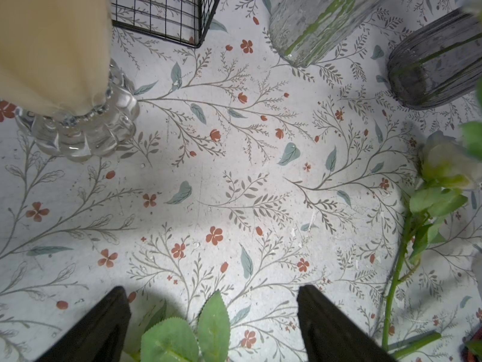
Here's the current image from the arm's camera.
The side-to-side move that centers the gripper on the stem at (433, 336) is 275 millimetres right.
The forward offset of the stem at (433, 336) from the gripper's fingertips along the approach axis is 79 millimetres.
In the eye-in-hand camera, the up/down gap between the gripper's aim and the stem at (433, 336) is 185 millimetres down.
